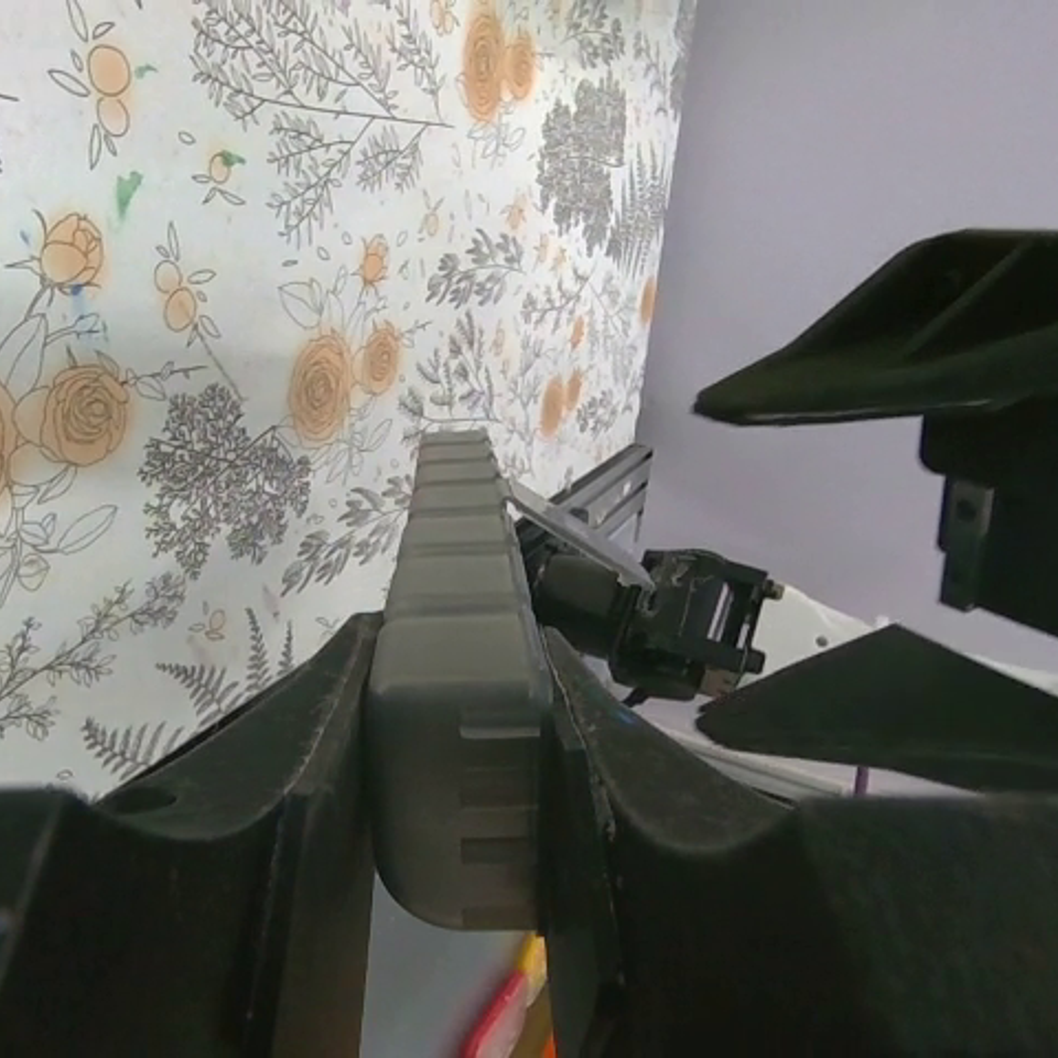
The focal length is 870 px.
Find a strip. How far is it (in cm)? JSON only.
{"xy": [457, 664], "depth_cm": 11.2}
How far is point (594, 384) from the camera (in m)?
0.623
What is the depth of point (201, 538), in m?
0.271
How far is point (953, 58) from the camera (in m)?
0.629
